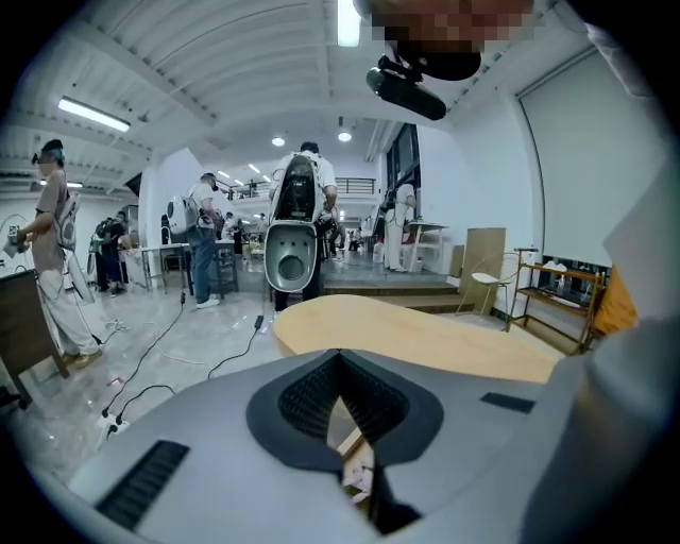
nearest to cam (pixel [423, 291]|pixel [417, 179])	Pixel [423, 291]
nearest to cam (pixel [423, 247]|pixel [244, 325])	Pixel [244, 325]
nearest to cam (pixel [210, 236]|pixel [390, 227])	Pixel [210, 236]
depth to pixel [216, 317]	5 feet
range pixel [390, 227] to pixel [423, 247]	2 feet
